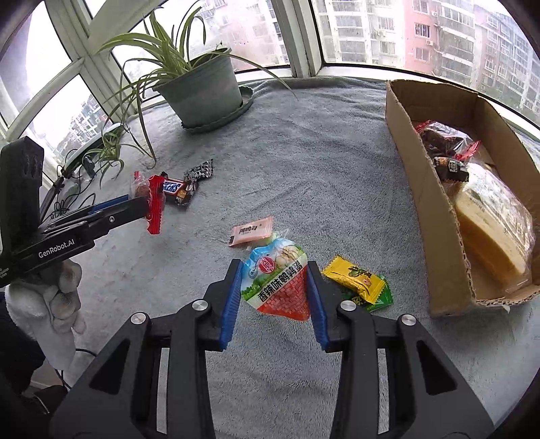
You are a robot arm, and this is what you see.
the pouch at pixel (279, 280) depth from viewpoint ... 107 millimeters
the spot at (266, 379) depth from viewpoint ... 121 millimeters
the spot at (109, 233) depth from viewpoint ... 268 millimeters
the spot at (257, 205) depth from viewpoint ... 213 millimeters
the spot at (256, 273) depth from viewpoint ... 110 millimeters
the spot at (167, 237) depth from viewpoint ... 225 millimeters
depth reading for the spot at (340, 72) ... 317 millimeters
